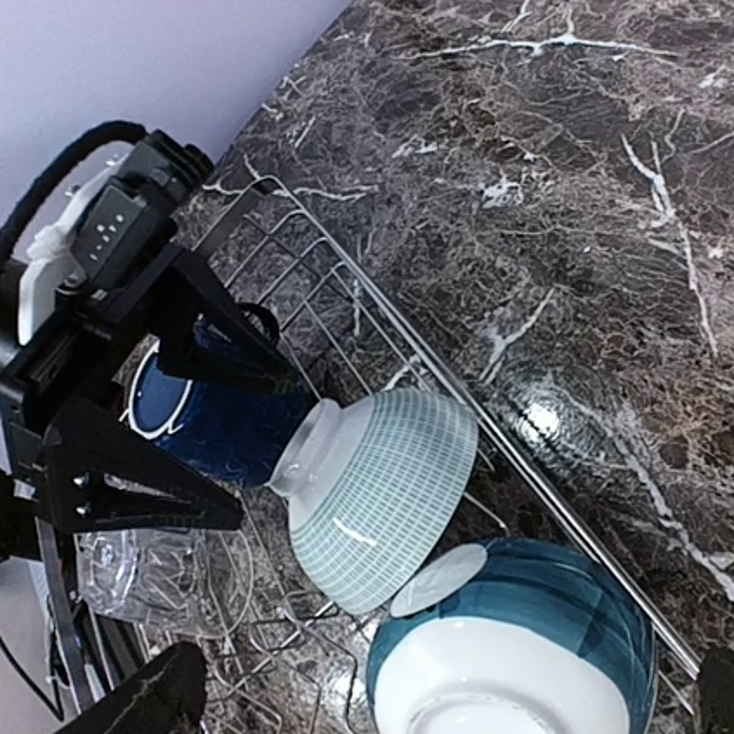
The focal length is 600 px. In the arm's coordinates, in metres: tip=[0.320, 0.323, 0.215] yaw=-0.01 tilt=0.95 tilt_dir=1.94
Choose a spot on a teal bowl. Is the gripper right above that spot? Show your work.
Teal bowl: pixel (517, 681)
Where the gripper would land: (589, 657)
Error right in the image ≈ -0.021 m
Error up in the image ≈ -0.006 m
Image right, in the arm's axes = (cos(yaw), sin(yaw)) = (cos(-0.01), sin(-0.01)) = (1.000, -0.010)
Image up, in the arm's axes = (-sin(yaw), cos(yaw)) = (0.010, 1.000)
Move = error right × image right + error up × image up = -0.021 × (1.000, -0.010) + (-0.006) × (0.010, 1.000) = (-0.021, -0.006) m
New position = tip + move = (0.320, 0.323) + (-0.021, -0.006) = (0.299, 0.317) m
Length of the move = √((-0.021)² + (-0.006)²) = 0.022 m
Lined up (within 0.02 m)? 0.022 ≥ 0.02, so no
